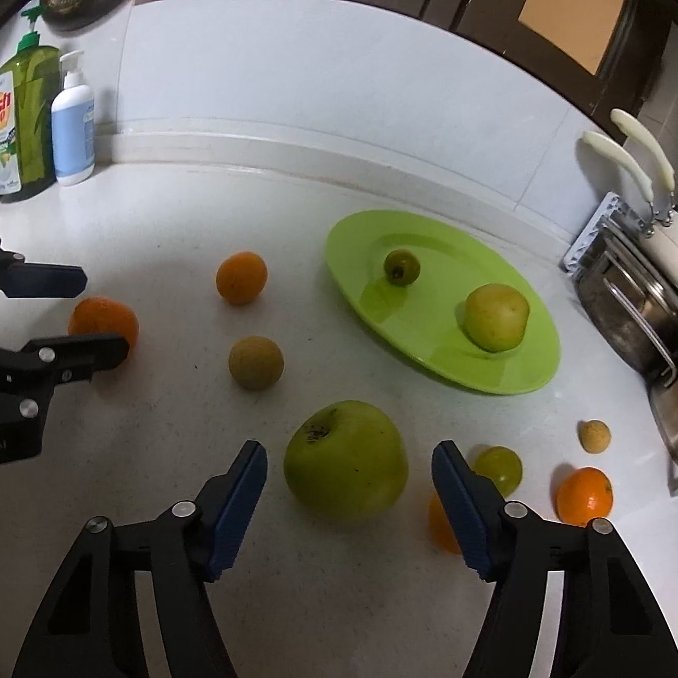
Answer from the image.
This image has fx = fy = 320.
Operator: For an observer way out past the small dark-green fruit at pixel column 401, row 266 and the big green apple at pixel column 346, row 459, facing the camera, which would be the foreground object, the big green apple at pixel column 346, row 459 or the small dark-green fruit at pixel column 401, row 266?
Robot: the small dark-green fruit
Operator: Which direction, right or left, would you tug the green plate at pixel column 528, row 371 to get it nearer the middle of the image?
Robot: left
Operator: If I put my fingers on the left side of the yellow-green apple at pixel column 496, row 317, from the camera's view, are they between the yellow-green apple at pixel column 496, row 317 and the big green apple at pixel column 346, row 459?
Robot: yes
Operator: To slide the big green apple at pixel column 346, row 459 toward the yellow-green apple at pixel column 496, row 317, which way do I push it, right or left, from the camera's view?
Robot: right
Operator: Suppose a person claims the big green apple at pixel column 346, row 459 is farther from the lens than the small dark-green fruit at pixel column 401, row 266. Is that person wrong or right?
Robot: wrong
